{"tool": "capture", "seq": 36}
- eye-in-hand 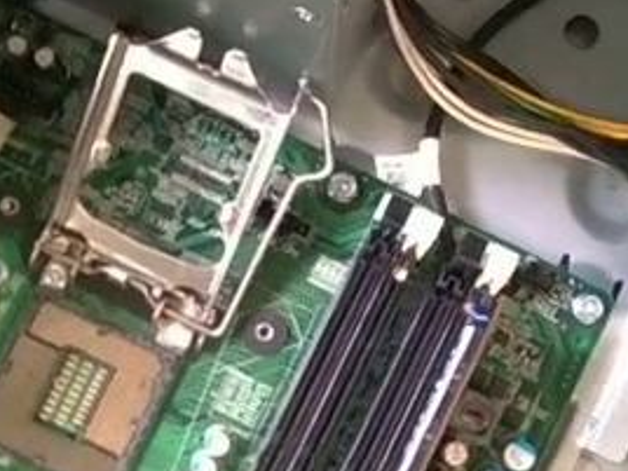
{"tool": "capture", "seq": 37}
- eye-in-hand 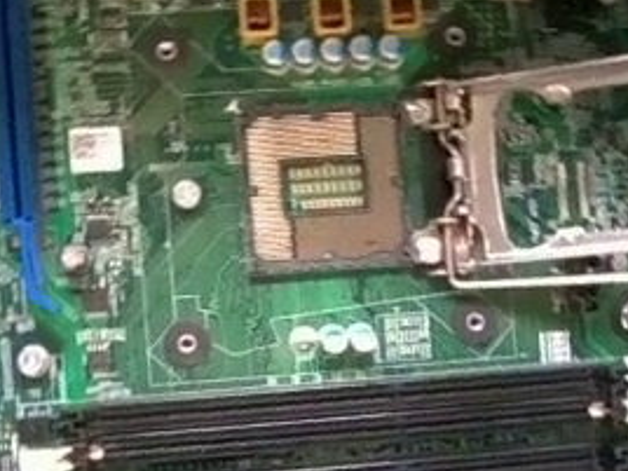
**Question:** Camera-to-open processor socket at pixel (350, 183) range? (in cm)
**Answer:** 24.2 cm

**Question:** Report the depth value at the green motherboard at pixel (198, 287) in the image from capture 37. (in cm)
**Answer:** 23.8 cm

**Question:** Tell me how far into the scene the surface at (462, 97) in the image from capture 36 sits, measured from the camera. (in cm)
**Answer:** 24.8 cm

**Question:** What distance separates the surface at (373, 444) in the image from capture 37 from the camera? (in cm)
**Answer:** 23.3 cm

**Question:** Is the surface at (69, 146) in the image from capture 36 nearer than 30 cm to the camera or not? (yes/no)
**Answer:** yes

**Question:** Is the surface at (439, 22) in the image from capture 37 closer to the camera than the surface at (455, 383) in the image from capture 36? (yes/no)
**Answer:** no

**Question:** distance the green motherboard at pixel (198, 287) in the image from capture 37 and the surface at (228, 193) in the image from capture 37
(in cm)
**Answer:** 2.5 cm

